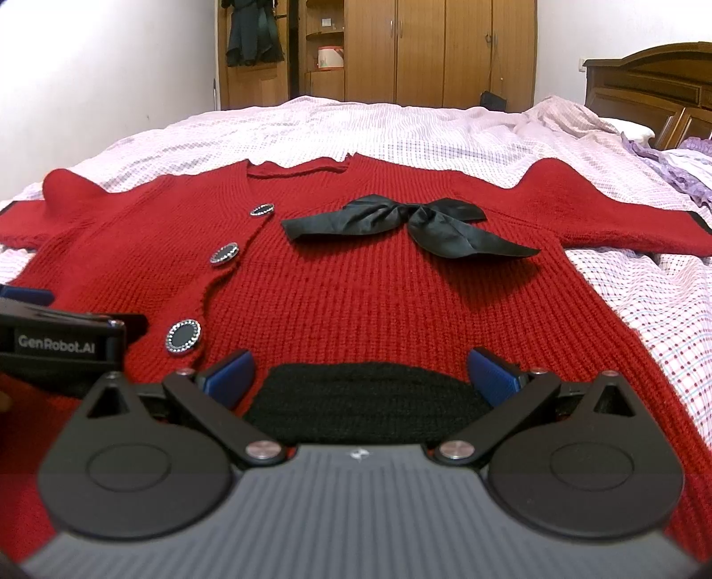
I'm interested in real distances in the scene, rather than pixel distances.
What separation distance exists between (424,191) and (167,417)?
0.288 meters

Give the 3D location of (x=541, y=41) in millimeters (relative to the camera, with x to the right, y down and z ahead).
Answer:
(1501, -2009, 1949)

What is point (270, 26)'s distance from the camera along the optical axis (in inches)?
91.50

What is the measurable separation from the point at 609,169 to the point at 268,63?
3.197 metres

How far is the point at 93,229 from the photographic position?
0.806 feet

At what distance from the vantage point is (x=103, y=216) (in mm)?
271

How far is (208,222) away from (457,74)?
2.754 m

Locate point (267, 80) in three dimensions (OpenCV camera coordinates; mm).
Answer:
(-937, -1960, 2739)

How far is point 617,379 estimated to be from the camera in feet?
0.237

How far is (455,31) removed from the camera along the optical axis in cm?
206.6

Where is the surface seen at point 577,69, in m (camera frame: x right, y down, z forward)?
(1.453, -1.428, 1.557)

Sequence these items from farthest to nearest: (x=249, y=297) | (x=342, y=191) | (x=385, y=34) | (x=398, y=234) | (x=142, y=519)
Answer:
(x=385, y=34) > (x=342, y=191) > (x=398, y=234) > (x=249, y=297) > (x=142, y=519)

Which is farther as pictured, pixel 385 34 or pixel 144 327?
pixel 385 34

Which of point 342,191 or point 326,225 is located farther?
point 342,191

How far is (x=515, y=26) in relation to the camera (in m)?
1.963

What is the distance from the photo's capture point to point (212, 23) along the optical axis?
2.435 m

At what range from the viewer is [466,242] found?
20.0cm

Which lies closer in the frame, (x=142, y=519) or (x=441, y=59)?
(x=142, y=519)

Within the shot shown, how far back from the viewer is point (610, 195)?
1.215 ft

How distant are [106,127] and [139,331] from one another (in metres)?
2.423

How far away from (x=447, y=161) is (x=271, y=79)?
3086 mm

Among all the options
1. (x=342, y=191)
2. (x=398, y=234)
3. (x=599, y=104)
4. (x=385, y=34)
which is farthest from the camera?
(x=385, y=34)

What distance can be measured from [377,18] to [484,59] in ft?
3.092
